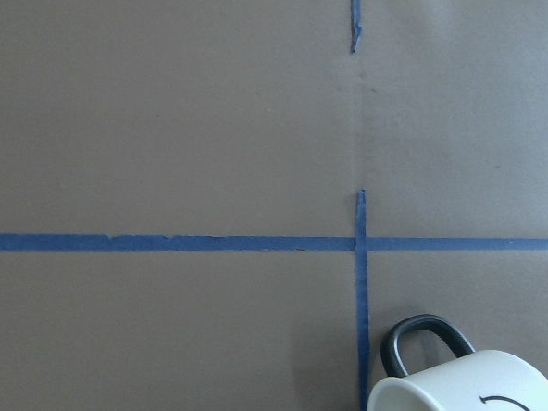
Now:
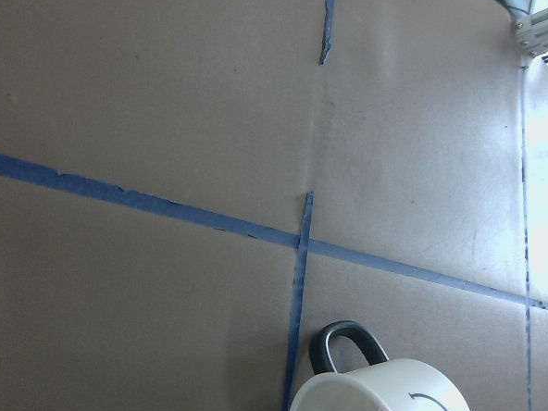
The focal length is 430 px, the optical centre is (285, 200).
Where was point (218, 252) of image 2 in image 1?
[268, 272]
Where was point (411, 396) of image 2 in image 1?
[482, 400]
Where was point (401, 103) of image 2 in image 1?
[465, 58]
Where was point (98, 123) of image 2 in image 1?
[134, 185]
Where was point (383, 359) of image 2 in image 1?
[467, 351]
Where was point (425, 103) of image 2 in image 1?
[500, 47]
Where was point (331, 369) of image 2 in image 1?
[400, 371]
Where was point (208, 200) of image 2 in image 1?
[249, 226]
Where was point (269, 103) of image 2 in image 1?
[298, 112]
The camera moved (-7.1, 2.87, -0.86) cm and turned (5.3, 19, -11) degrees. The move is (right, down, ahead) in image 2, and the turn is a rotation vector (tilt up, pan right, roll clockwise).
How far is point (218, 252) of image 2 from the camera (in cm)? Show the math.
Same point in image 1: (268, 272)
Lens distortion: small
Without the rotation = (268, 272) rotated by (-5.3, -19, 11) degrees = (97, 301)
Shift in x = 97 - 218 = -121 px
Pixels from centre = 97 - 285 = -188 px
Depth = (focal length × move right - pixels from centre × move ahead) / shift = (430 × (-7.1) - (-188) × (-0.86)) / (-121) = (-3053 - 161.68) / (-121) = -3214.68 / (-121) = 26.6 cm
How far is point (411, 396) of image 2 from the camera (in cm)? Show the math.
Same point in image 1: (482, 400)
Lens distortion: small
Without the rotation = (482, 400) rotated by (-5.3, -19, 11) degrees = (290, 453)
Shift in x = 290 - 411 = -121 px
Pixels from centre = 290 - 285 = 5 px
Depth = (focal length × move right - pixels from centre × move ahead) / shift = (430 × (-7.1) - 5 × (-0.86)) / (-121) = (-3053 - (-4.3)) / (-121) = -3048.7 / (-121) = 25.2 cm
